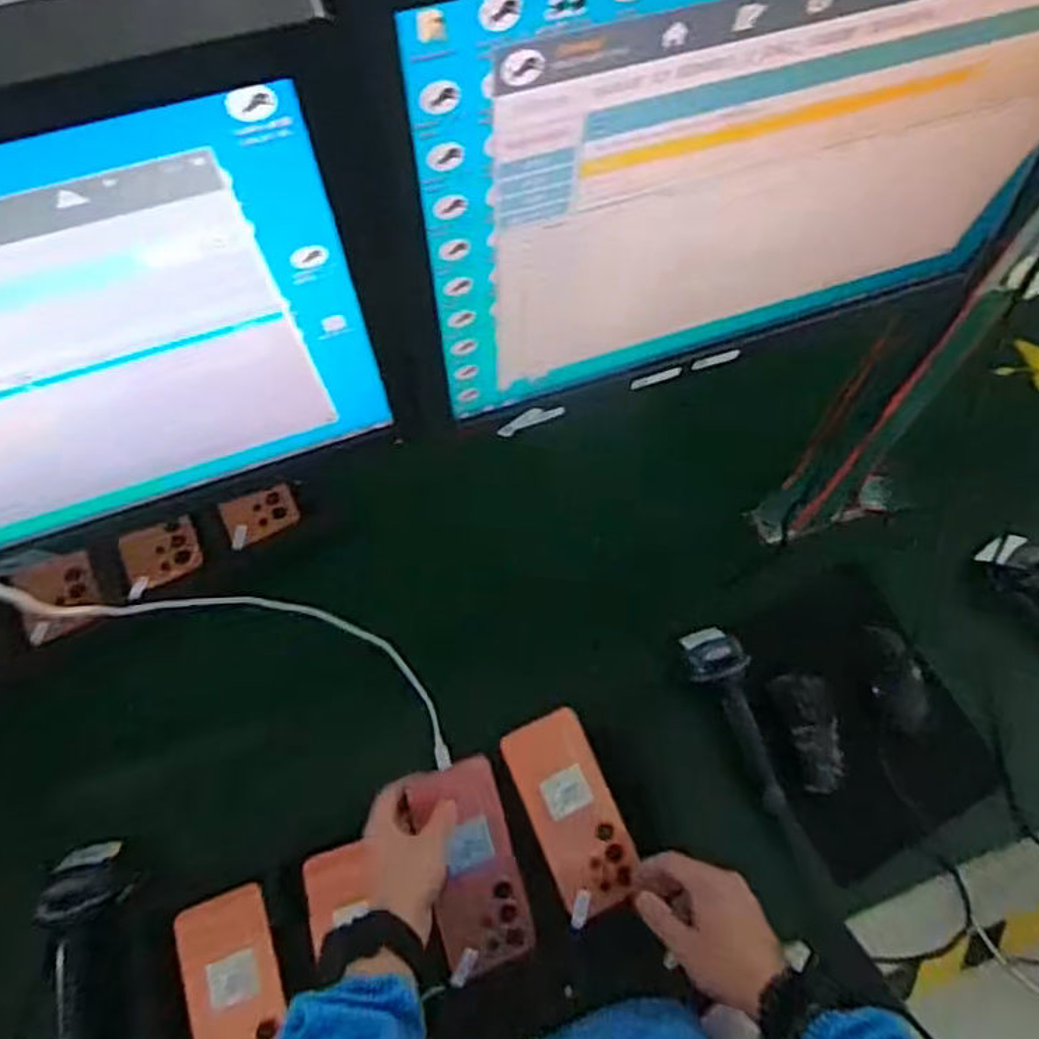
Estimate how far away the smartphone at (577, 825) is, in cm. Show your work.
Opposite edges: (532, 721), (613, 907)
True size parallel to the image plane: about 18.5 cm
Size in pixels = sqrt((613 - 532)^2 + (907 - 721)^2) = 203 px
Focal length: about 820 px
Depth = focal length * true size / size in pixels = 820 * 18.5 / 203 = 74.7 cm
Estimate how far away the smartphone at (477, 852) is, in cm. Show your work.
Opposite edges: (442, 770), (496, 968)
True size parallel to the image plane: about 17.6 cm
Size in pixels = sqrt((496 - 442)^2 + (968 - 770)^2) = 205 px
Depth = focal length * true size / size in pixels = 820 * 17.6 / 205 = 70.4 cm
